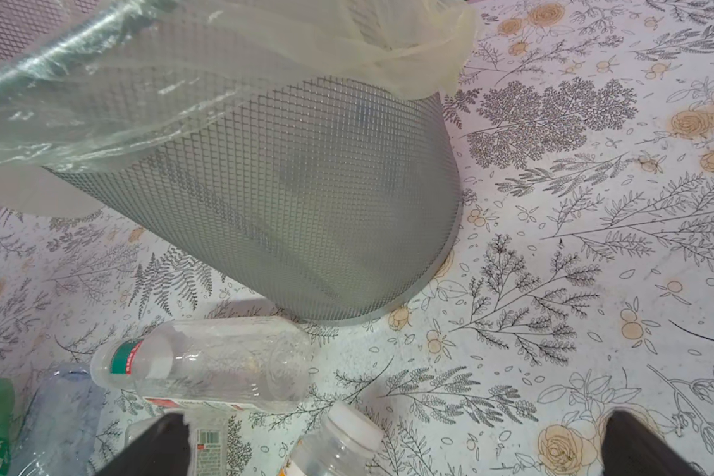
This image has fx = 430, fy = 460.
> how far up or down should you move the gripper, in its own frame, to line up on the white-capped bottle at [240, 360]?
18.9 centimetres down
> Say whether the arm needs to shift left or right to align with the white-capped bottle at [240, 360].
left
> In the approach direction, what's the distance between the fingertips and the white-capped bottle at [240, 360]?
about 20.4 centimetres
